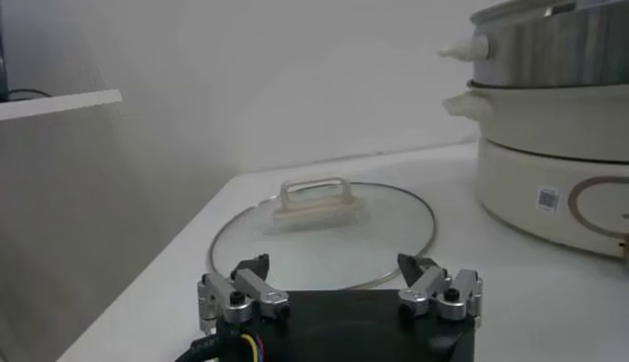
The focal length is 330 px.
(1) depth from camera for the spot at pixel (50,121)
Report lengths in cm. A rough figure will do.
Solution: approximately 73 centimeters
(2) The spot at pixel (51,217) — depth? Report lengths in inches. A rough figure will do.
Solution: approximately 33 inches
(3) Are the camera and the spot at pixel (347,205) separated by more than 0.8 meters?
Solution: nope
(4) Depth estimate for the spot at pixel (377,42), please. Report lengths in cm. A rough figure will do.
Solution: approximately 62 centimeters
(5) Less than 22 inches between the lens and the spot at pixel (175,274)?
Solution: yep
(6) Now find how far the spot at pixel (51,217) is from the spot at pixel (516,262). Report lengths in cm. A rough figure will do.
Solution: approximately 102 centimeters
